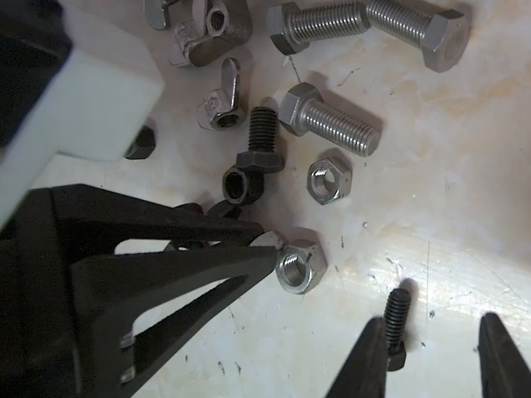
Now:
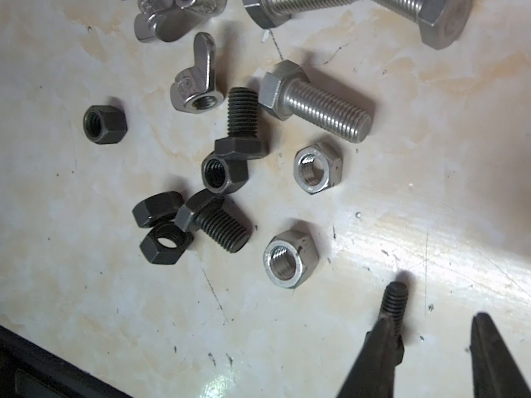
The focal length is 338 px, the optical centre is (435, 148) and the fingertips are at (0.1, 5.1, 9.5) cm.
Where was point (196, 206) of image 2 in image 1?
[214, 217]
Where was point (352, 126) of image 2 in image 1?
[361, 141]
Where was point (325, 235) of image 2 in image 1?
[334, 244]
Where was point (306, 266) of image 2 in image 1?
[315, 272]
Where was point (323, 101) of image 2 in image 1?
[336, 118]
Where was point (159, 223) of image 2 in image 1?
[179, 233]
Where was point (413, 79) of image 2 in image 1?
[417, 99]
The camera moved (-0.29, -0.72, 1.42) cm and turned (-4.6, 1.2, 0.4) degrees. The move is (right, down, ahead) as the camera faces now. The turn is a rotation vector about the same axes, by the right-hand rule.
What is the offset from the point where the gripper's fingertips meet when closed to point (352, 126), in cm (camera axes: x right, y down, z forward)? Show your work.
In image 1: (361, 141)
Lens distortion: small
Corrected for the turn = (361, 141) rotated by (4.6, -1.2, -0.4) degrees = (353, 114)
Disparity in y = 114 − 126 = -12 px
Pixels from centre = 114 − 148 = -34 px
Depth = (focal length × move down − pixels from centre × move ahead) / disparity = (338 × (-0.72) − (-34) × 1.42) / (-12) = (-243.36 − (-48.28)) / (-12) = -195.08 / (-12) = 16.3 cm
Right of the camera = (x − centre x) × depth / focal length = (352 − 435) × 16.3 / 338 = -4.0 cm
Down from the camera = (y − centre y) × depth / focal length = (126 − 148) × 16.3 / 338 = -1.1 cm
From the fingertips = (right, down, depth) − fingertips = (-4.0, -1.1, 16.3) − (0.1, 5.1, 9.5) = (-4.1, -6.2, 6.8) cm
Between the fingers? no
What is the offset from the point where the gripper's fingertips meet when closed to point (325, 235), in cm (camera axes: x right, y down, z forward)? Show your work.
In image 1: (334, 244)
Lens distortion: small
Corrected for the turn = (334, 244) rotated by (4.6, -1.2, -0.4) degrees = (329, 216)
Disparity in y = 216 − 235 = -19 px
Pixels from centre = 216 − 148 = 68 px
Depth = (focal length × move down − pixels from centre × move ahead) / disparity = (338 × (-0.72) − 68 × 1.42) / (-19) = (-243.36 − 96.56) / (-19) = -339.92 / (-19) = 17.9 cm
Right of the camera ≈ -5.8 cm
Down from the camera ≈ 4.3 cm
From the fingertips = (right, down, depth) − fingertips = (-5.8, 4.3, 17.9) − (0.1, 5.1, 9.5) = (-5.9, -0.8, 8.4) cm
Between the fingers? no
